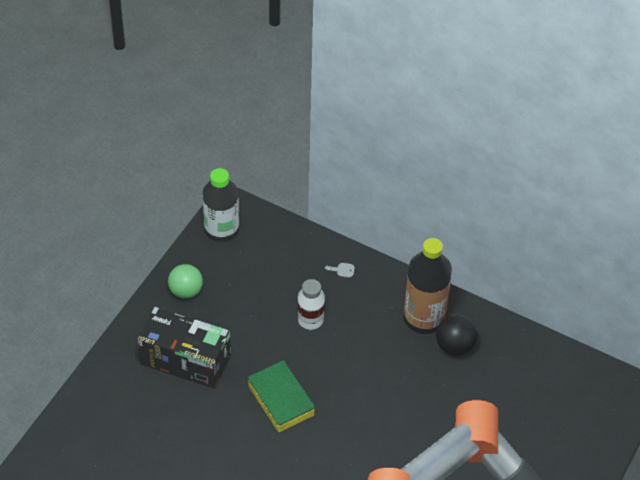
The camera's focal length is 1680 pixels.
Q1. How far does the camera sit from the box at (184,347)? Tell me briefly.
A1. Maybe 2.64 meters.

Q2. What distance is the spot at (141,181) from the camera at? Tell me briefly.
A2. Roughly 3.76 meters.

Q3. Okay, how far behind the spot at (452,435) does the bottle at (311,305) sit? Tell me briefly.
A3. by 0.47 meters

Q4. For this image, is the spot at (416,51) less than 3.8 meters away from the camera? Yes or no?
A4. yes

